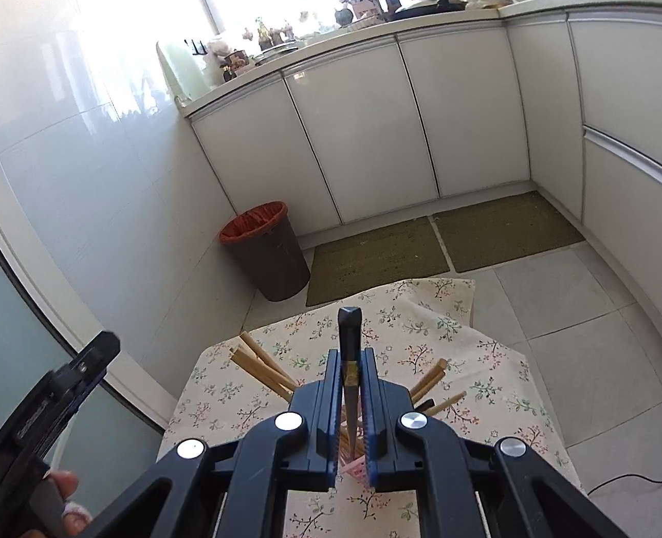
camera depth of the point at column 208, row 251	101.5 centimetres.
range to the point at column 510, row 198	111.8 centimetres.
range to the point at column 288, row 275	109.3 centimetres.
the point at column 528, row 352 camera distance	61.3 centimetres.
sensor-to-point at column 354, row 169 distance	110.8 centimetres.
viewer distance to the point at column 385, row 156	106.7 centimetres.
